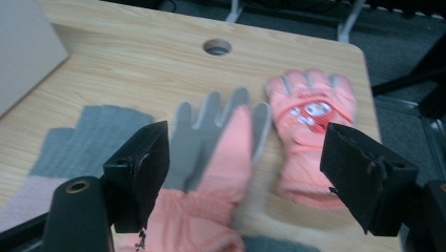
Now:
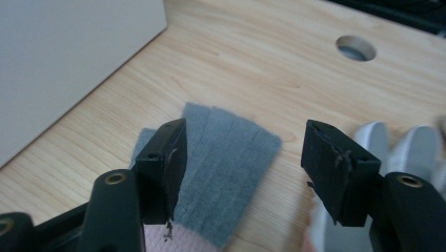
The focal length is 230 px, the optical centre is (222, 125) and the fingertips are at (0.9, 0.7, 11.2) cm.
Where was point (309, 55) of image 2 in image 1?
[182, 57]
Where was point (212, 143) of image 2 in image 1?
[100, 128]
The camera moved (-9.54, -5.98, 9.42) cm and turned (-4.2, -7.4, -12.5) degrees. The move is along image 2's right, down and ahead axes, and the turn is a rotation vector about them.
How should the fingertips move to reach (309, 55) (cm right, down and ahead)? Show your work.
In image 1: (182, 57)
Lens distortion: small
Without the rotation = (182, 57) rotated by (4.2, 7.4, 12.5) degrees = (229, 35)
Shift in x = 229 − 309 = -80 px
Pixels from centre = 229 − 222 = 7 px
Depth = (focal length × move right − pixels from centre × move ahead) ÷ shift = (230 × (-9.54) − 7 × 9.42) ÷ (-80) = (-2194.2 − 65.94) ÷ (-80) = -2260.14 ÷ (-80) = 28.3 cm
Right of the camera ≈ 10.8 cm
Down from the camera ≈ -8.8 cm
Offset = (right, down, depth) − fingertips = (10.8, -8.8, 28.3) − (0.9, 0.7, 11.2) = (9.9, -9.5, 17.1) cm
Would the fingertips close on that exact spot? no
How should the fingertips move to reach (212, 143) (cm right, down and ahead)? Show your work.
In image 1: (100, 128)
Lens distortion: small
Without the rotation = (100, 128) rotated by (4.2, 7.4, 12.5) degrees = (139, 90)
Shift in x = 139 − 212 = -73 px
Pixels from centre = 139 − 222 = -83 px
Depth = (focal length × move right − pixels from centre × move ahead) ÷ shift = (230 × (-9.54) − (-83) × 9.42) ÷ (-73) = (-2194.2 − (-781.86)) ÷ (-73) = -1412.34 ÷ (-73) = 19.3 cm
Right of the camera = (x − centre x) × depth ÷ focal length = (212 − 222) × 19.3 ÷ 230 = -0.8 cm
Down from the camera = (y − centre y) × depth ÷ focal length = (143 − 125) × 19.3 ÷ 230 = 1.5 cm
Offset = (right, down, depth) − fingertips = (-0.8, 1.5, 19.3) − (0.9, 0.7, 11.2) = (-1.7, 0.8, 8.1) cm
Would the fingertips close on that exact spot? no
